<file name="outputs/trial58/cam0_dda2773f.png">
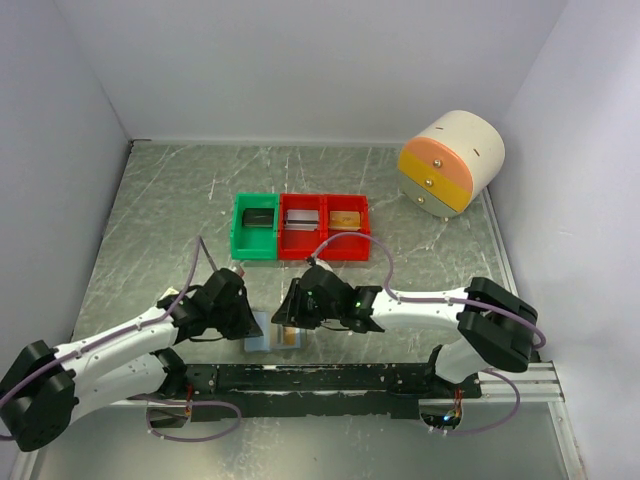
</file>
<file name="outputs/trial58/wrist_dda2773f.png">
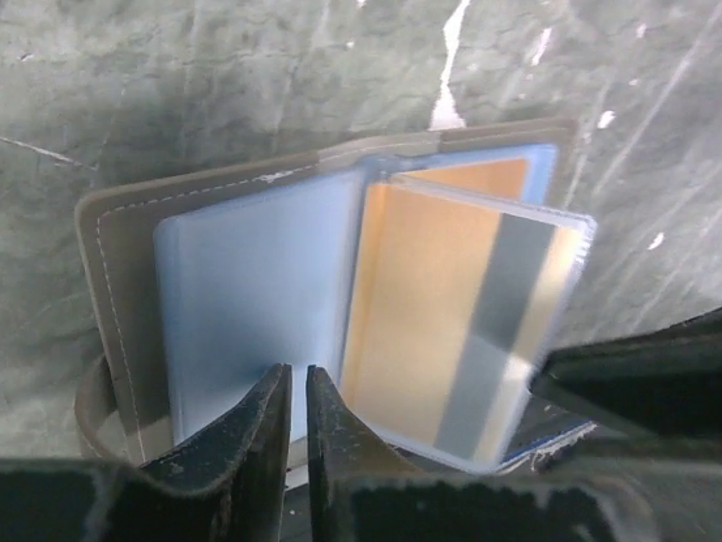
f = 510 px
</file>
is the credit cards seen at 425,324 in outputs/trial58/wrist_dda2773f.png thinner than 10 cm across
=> Yep
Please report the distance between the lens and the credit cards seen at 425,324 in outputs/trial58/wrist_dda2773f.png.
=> 14.8 cm
